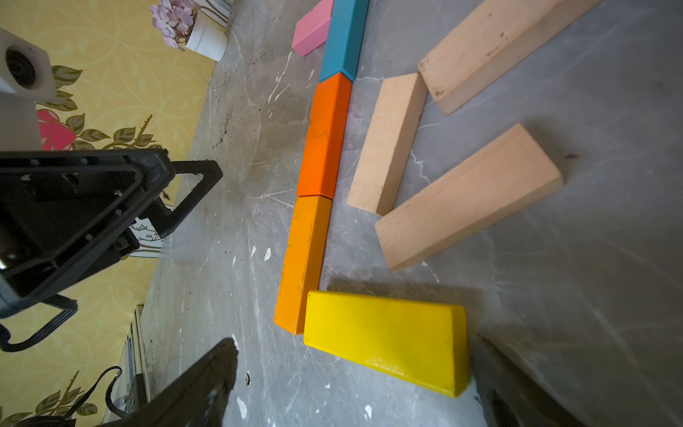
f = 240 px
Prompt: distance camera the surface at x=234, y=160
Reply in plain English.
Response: The z-distance from the camera to the surface at x=234, y=160 is 330 mm.

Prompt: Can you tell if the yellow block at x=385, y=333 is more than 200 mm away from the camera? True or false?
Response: False.

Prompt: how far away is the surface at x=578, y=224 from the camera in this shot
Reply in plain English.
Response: The z-distance from the camera to the surface at x=578, y=224 is 87 mm.

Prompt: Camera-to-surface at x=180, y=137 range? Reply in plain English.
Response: From the viewpoint of this photo, the surface at x=180, y=137 is 571 mm away.

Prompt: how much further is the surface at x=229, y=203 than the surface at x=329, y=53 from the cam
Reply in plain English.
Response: In this image, the surface at x=229, y=203 is behind the surface at x=329, y=53 by roughly 121 mm.

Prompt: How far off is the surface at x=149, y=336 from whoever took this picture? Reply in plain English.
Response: In this image, the depth of the surface at x=149, y=336 is roughly 460 mm.

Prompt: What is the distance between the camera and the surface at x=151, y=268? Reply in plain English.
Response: Relative to the camera, the surface at x=151, y=268 sits at a depth of 569 mm.

